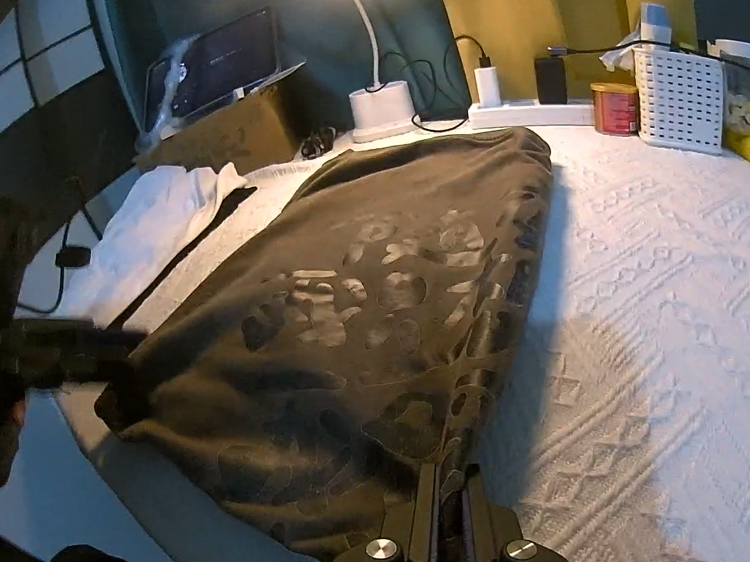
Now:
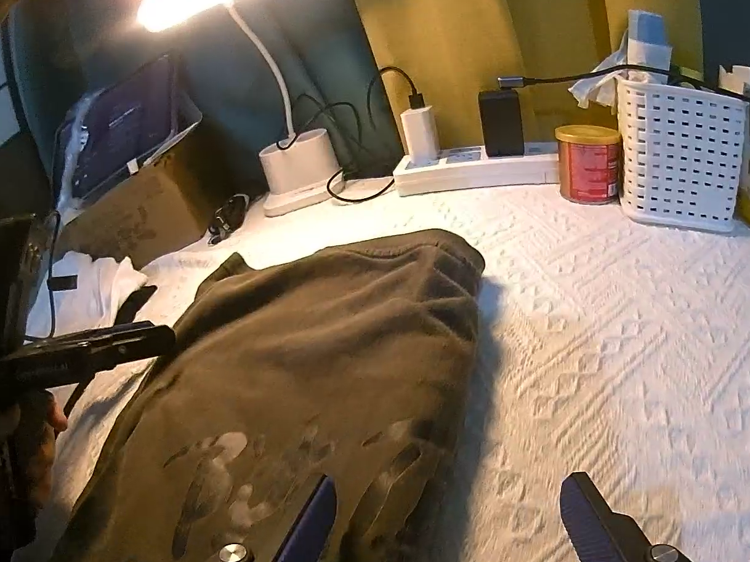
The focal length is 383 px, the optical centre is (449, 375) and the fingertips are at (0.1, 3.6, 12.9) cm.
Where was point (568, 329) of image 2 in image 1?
[607, 183]
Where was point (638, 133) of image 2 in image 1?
[648, 83]
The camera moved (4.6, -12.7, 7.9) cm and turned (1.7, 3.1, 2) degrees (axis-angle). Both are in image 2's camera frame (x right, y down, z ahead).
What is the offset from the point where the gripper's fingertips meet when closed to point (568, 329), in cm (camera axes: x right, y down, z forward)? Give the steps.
Match in image 1: (607, 183)
Lens distortion: too large to triangulate
Depth by eye ≈ 19.1 cm
Right of the camera ≈ 6.2 cm
Down from the camera ≈ -2.4 cm
From the fingertips = (right, down, depth) − fingertips = (6.2, -2.4, 19.1) − (0.1, 3.6, 12.9) = (6.1, -6.0, 6.2) cm
Would the fingertips close on that exact spot? no
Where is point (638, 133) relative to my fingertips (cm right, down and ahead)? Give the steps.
Match in image 1: (648, 83)
Lens distortion: too large to triangulate
Depth by eye ≈ 20.2 cm
Right of the camera ≈ 13.2 cm
Down from the camera ≈ -16.8 cm
From the fingertips = (right, down, depth) − fingertips = (13.2, -16.8, 20.2) − (0.1, 3.6, 12.9) = (13.1, -20.4, 7.3) cm
Would the fingertips close on that exact spot? no
